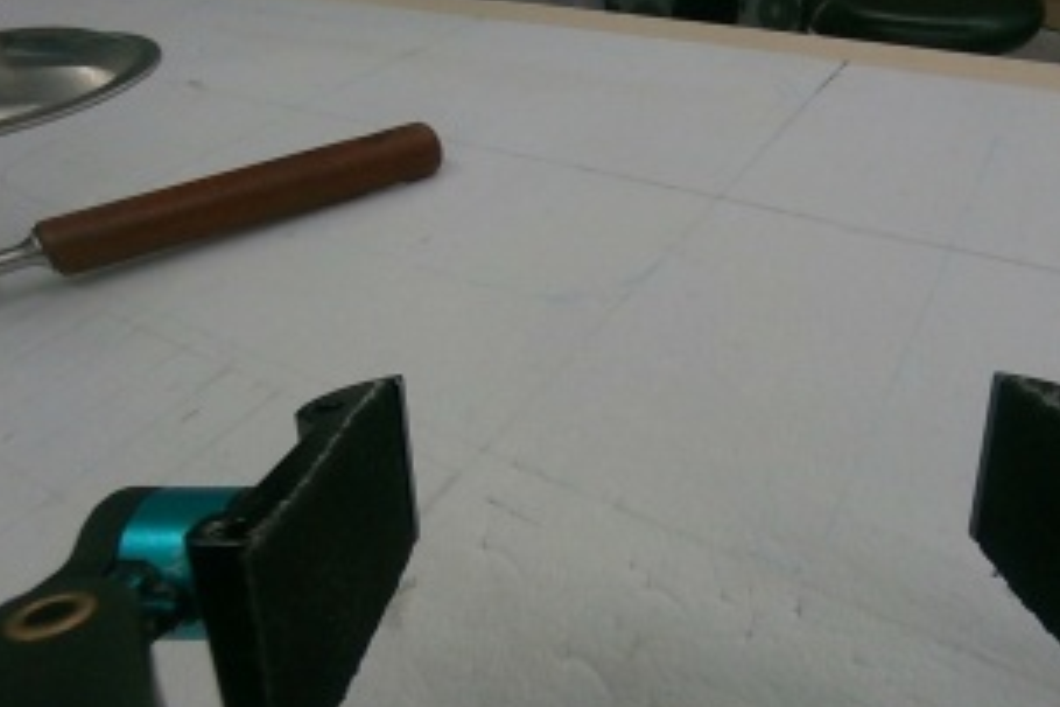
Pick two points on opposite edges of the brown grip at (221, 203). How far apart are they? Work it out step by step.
Physical size ≈ 12.2 cm
Opposite edges: (44, 251), (439, 145)
Size in the image = √((439 − 44)² + (251 − 145)²) = 409 px
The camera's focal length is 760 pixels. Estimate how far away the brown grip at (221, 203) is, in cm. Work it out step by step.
Distance from the camera = focal length × physical size ÷ size in the image = 760 × 12.2 ÷ 409 = 22.7 cm
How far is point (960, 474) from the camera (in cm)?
15.6
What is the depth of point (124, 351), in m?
0.207
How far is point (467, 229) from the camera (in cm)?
24.3
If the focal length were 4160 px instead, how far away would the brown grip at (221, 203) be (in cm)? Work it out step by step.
Distance from the camera = focal length × physical size ÷ size in the image = 4160 × 12.2 ÷ 409 = 124.1 cm
